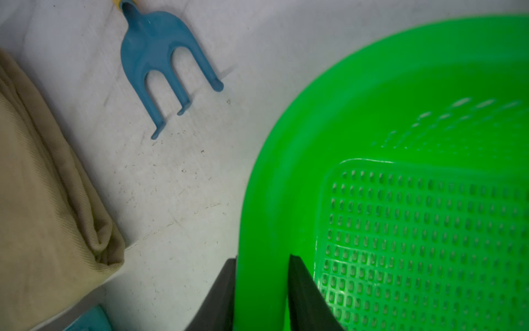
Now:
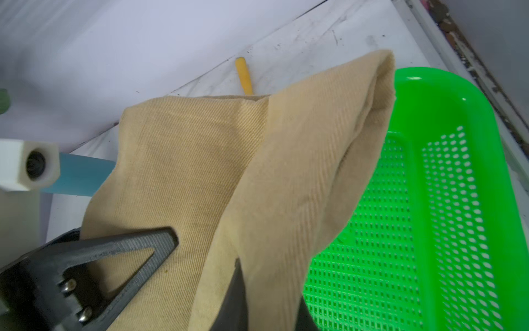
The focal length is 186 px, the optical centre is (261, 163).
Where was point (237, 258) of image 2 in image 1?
moved
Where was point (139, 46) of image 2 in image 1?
out of view
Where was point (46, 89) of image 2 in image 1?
out of view
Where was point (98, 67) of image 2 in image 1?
out of view
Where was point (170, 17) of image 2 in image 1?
out of view
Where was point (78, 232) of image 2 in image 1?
moved
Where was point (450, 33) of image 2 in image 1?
out of view
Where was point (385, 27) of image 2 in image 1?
out of view
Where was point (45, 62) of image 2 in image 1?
out of view
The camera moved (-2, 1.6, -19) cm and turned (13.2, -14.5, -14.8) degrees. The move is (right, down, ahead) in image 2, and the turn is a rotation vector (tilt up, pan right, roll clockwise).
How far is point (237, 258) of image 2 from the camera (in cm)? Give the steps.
In image 1: it moved, so can't triangulate
Depth by eye: about 8.4 cm
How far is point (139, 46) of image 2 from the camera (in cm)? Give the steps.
In image 1: out of view, so can't triangulate
Depth by eye: about 39.6 cm
